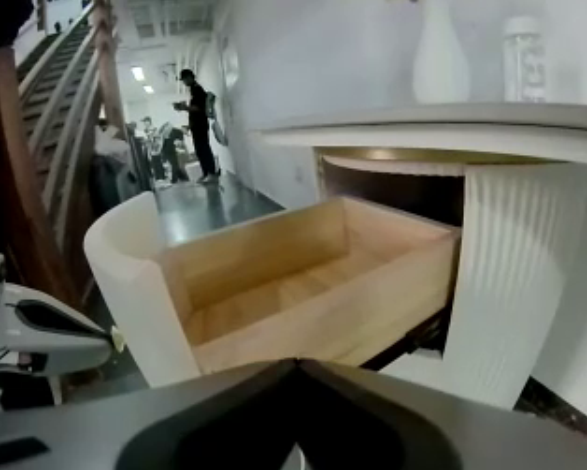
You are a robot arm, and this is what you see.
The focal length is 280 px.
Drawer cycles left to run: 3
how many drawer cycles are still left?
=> 3 cycles
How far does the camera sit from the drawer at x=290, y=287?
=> Roughly 15.9 inches
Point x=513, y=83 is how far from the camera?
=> Roughly 13.9 inches
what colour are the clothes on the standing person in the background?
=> Black or very dark
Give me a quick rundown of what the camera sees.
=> A white, rounded cabinet with fluted sides has its wooden drawer pulled out, and the drawer looks empty. A white vase and a clear container with a white lid stand on top. Behind it, a person in dark clothes stands in a corridor near a staircase, with more people further back.
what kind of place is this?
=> It's an indoor corridor-like space with a staircase on the left.
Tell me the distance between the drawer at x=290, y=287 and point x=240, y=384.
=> Roughly 12.4 inches
